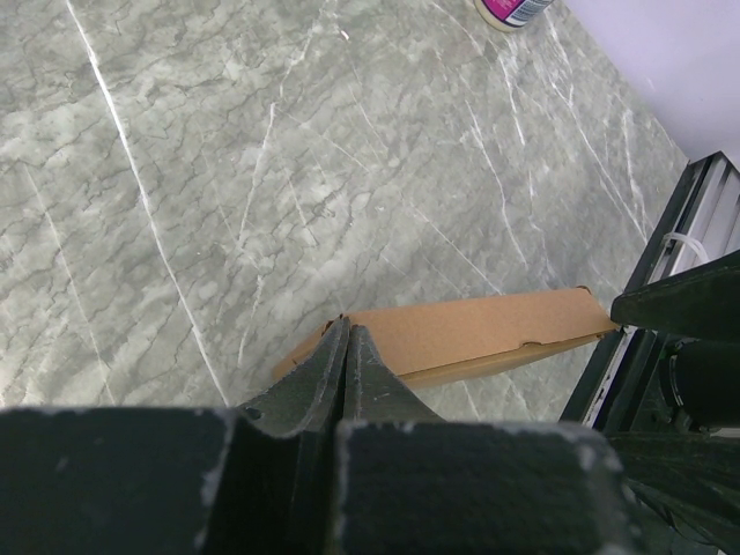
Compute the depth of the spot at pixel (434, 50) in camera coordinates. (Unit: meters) 0.335
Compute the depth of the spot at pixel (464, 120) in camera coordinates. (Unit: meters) 0.327
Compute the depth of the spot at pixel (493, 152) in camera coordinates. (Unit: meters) 0.332
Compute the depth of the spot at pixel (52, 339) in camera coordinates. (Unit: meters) 0.186
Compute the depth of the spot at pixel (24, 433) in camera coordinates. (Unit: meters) 0.033
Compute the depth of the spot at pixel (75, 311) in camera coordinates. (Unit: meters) 0.192
